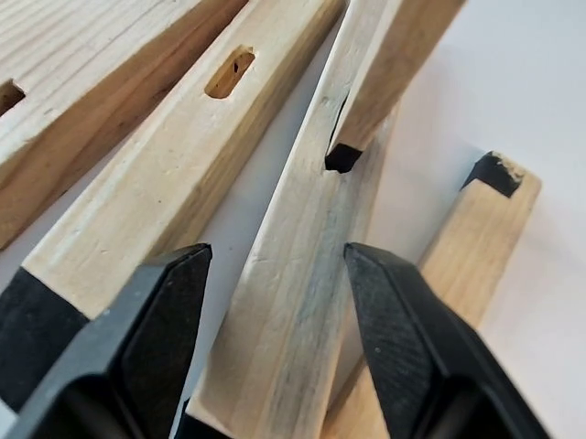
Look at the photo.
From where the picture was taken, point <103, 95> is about 0.12 m away.
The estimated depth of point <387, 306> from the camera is 0.07 m.
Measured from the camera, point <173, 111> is 0.12 m away.
